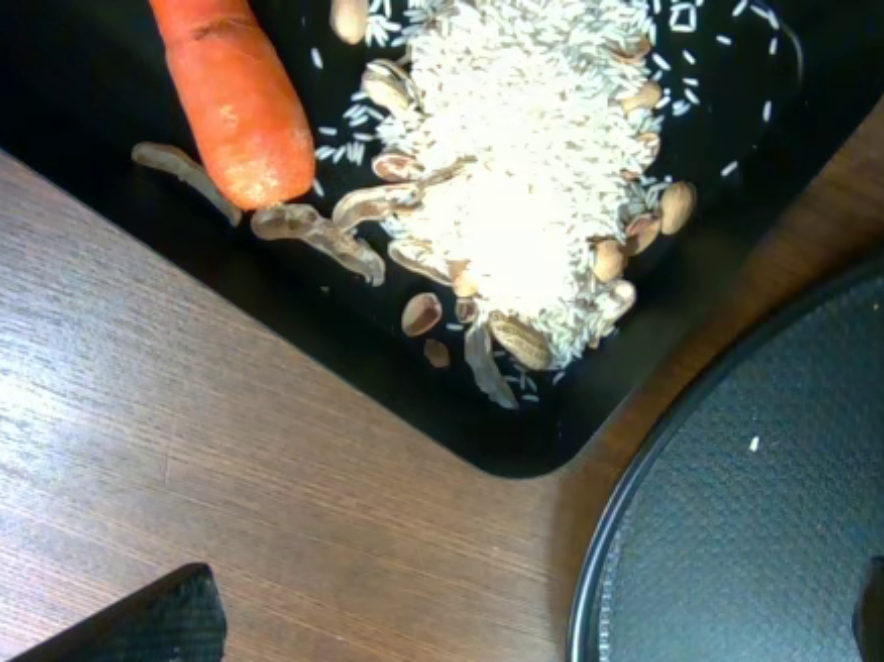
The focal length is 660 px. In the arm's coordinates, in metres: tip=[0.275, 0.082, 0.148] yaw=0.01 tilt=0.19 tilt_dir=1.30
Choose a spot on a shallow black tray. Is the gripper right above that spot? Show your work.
Shallow black tray: at (745, 241)
Going straight down, the gripper lands at: (517, 342)
Gap right in the image ≈ 0.073 m
Gap up in the image ≈ 0.040 m
Image right, in the arm's axes = (cos(yaw), sin(yaw)) = (cos(0.01), sin(0.01)) = (1.000, 0.010)
Image up, in the arm's axes = (-sin(yaw), cos(yaw)) = (-0.010, 1.000)
Move = gap right × image right + gap up × image up = 0.073 × (1.000, 0.010) + 0.040 × (-0.010, 1.000) = (0.073, 0.041) m
Target = tip + move = (0.275, 0.082) + (0.073, 0.041) = (0.348, 0.123) m
Distance to move = √(0.073² + 0.041²) = 0.084 m
Lined up (within 0.02 m)? 0.084 ≥ 0.02, so no
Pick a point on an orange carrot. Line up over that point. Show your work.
Orange carrot: at (229, 91)
Going straight down, the gripper lands at: (517, 342)
Gap right in the image ≈ -0.085 m
Gap up in the image ≈ 0.083 m
Image right, in the arm's axes = (cos(yaw), sin(yaw)) = (cos(0.01), sin(0.01)) = (1.000, 0.010)
Image up, in the arm's axes = (-sin(yaw), cos(yaw)) = (-0.010, 1.000)
Move = gap right × image right + gap up × image up = -0.085 × (1.000, 0.010) + 0.083 × (-0.010, 1.000) = (-0.086, 0.082) m
Target = tip + move = (0.275, 0.082) + (-0.086, 0.082) = (0.189, 0.164) m
Distance to move = √((-0.086)² + 0.082²) = 0.119 m
Lined up before moving (within 0.02 m)? 0.119 ≥ 0.02, so no
